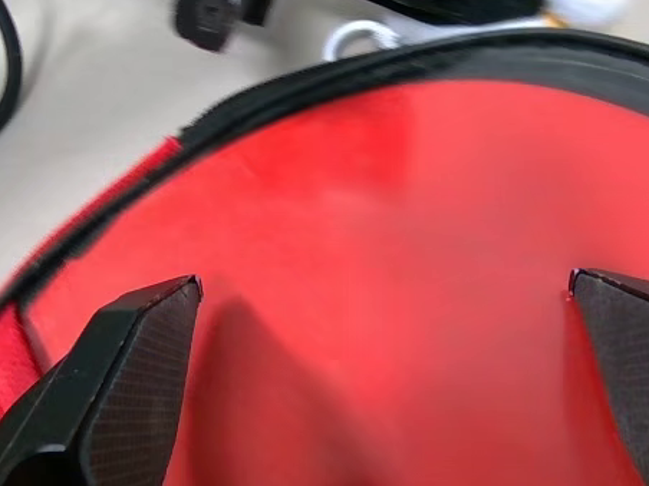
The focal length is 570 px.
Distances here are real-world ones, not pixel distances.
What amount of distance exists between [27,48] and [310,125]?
133 millimetres

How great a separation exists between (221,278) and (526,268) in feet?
0.197

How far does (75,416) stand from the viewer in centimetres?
6.2

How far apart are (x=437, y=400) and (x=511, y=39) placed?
100 millimetres

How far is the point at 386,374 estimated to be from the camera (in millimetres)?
101

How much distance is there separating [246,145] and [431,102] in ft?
0.145

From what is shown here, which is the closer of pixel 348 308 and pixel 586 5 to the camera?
pixel 348 308

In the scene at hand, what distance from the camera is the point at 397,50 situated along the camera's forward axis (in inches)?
5.39

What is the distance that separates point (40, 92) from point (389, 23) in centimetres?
11.9

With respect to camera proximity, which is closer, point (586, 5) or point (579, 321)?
point (579, 321)

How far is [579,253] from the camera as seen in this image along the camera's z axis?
11.0 centimetres

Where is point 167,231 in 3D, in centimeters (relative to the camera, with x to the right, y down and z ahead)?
(-3.4, -0.3, 12.3)

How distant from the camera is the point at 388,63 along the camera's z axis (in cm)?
13.7

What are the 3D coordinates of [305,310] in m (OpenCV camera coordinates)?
(-0.004, 0.013, 0.110)

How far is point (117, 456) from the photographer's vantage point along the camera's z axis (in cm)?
6.7

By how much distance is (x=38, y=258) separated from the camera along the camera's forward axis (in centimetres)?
12.2

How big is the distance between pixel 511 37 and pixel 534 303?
7.9 centimetres

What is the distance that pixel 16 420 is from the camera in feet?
0.204

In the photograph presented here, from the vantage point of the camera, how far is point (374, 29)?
164 mm

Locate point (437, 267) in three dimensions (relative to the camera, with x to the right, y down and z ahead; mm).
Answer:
(22, 5, 111)
